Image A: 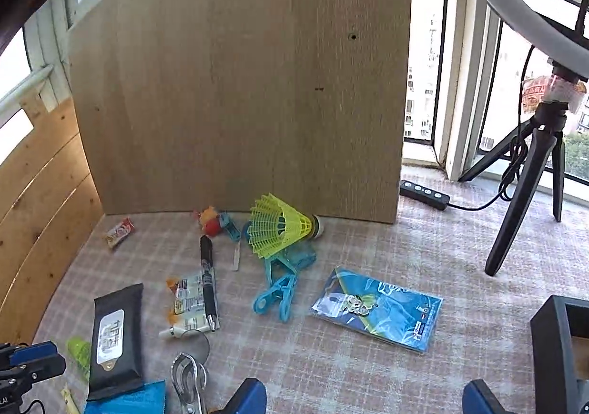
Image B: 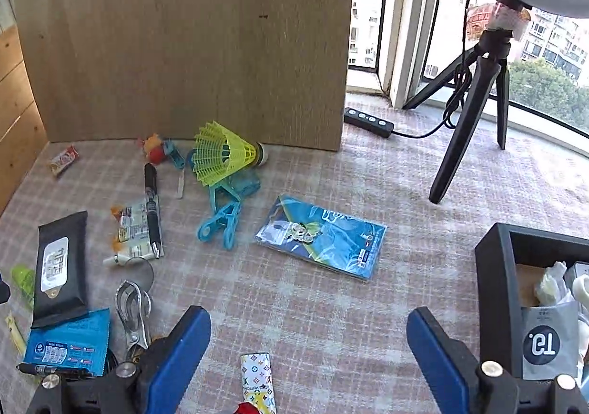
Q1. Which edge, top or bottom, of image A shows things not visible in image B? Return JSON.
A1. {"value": "top"}

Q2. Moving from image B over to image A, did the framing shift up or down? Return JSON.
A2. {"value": "up"}

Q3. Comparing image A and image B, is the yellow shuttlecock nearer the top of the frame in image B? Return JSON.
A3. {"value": "yes"}

